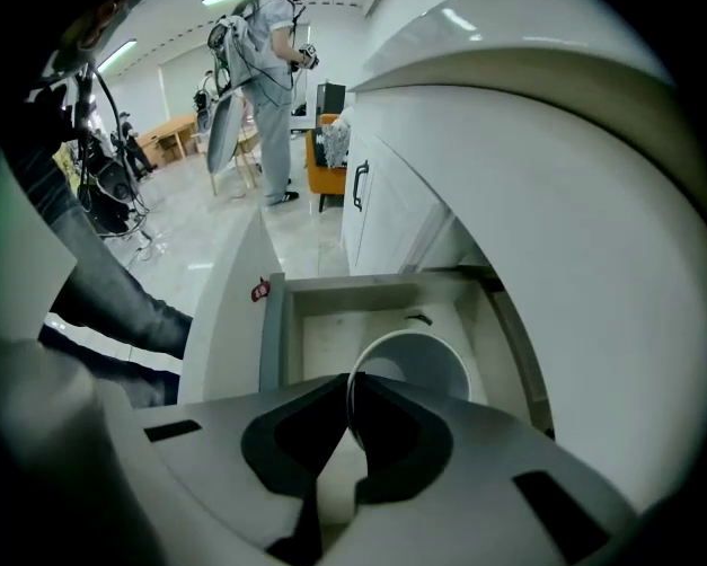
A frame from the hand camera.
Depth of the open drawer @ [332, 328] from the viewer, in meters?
0.198 m
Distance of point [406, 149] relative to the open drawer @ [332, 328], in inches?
9.4 in
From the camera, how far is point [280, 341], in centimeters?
12.5 cm
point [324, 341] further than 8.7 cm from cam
Yes
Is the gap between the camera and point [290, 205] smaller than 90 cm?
No
